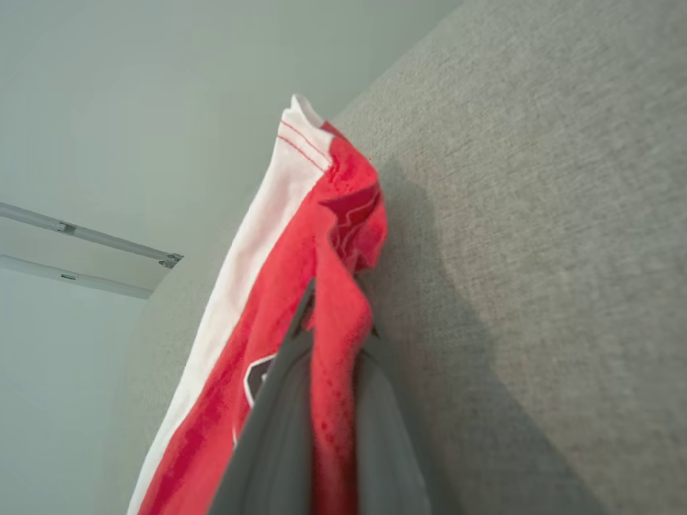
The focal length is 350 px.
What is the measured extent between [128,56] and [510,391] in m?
0.581

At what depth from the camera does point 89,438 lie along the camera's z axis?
0.709m

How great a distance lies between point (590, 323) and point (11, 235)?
3.313 ft

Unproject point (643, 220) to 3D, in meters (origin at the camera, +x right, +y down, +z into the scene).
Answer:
(0.067, -0.008, 0.081)

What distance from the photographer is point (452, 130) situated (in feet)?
0.444

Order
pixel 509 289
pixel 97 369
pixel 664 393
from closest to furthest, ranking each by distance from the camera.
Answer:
pixel 664 393
pixel 509 289
pixel 97 369

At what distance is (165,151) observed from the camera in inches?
24.19

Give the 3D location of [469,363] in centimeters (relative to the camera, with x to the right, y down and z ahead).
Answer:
(3.5, 3.0, 10.0)

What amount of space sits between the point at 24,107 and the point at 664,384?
30.56 inches

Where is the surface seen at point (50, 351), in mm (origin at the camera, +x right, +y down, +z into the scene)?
(-627, 202, 704)

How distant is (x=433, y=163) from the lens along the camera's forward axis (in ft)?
0.446

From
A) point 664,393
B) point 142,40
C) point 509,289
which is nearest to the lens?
point 664,393

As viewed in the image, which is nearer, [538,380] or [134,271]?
[538,380]

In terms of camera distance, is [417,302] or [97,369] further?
[97,369]

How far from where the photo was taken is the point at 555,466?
0.079 meters

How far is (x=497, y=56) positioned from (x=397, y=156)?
0.051 meters

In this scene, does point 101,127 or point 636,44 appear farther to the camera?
point 101,127

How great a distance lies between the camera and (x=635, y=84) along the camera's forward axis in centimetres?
9.2

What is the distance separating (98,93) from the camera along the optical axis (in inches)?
19.73

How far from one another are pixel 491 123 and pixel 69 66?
595mm

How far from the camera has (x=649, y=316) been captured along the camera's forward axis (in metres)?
0.075

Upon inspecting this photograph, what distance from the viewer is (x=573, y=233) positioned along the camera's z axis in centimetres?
9.1

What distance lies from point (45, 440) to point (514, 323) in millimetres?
927
